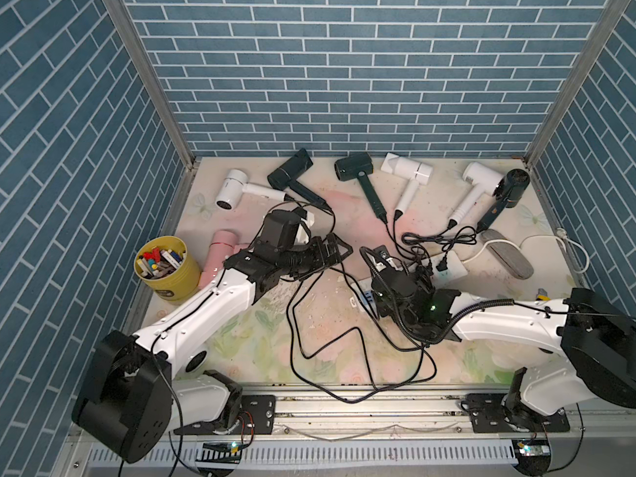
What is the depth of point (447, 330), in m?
0.579
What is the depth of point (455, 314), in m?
0.574
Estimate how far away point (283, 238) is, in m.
0.656
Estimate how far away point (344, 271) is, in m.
0.951
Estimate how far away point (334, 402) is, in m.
0.769
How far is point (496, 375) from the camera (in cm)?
81.3
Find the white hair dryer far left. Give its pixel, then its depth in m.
(233, 185), 1.093 m
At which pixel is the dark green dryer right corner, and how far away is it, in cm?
(508, 191), 106.8 cm
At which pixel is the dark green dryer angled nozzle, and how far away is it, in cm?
(286, 176), 111.4 cm
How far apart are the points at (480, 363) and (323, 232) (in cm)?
51.6
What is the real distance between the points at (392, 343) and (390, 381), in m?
0.078
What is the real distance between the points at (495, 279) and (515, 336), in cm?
46.7
